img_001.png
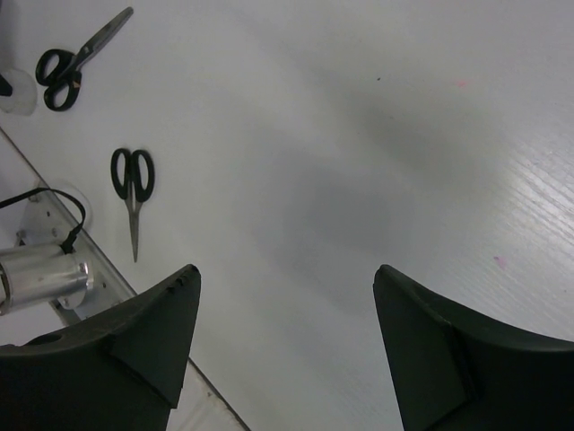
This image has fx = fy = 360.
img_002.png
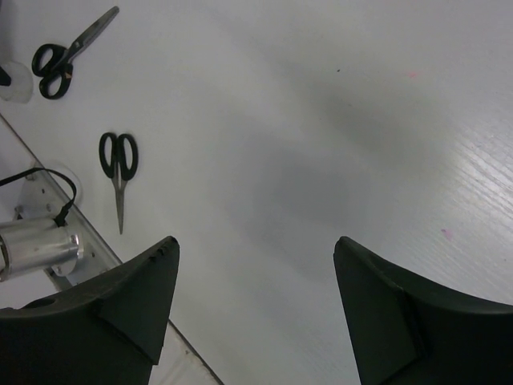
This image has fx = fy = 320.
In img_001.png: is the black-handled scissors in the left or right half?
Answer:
left
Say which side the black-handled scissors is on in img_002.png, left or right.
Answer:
left
